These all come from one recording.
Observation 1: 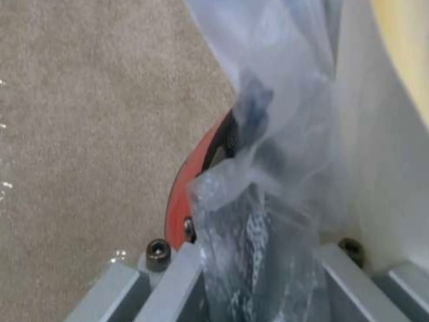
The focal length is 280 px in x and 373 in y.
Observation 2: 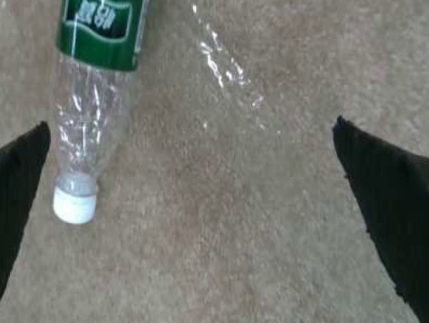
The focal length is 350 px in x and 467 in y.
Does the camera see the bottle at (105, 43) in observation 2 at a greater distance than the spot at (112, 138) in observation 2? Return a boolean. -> False
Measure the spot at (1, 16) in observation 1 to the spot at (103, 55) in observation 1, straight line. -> 175 mm
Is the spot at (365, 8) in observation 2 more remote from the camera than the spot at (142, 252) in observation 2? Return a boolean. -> False
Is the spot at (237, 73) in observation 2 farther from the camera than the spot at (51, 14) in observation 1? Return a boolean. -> False
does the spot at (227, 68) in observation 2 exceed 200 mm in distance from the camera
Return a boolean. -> True
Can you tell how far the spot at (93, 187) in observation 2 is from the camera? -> 267 mm
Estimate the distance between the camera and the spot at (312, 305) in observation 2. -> 259 mm
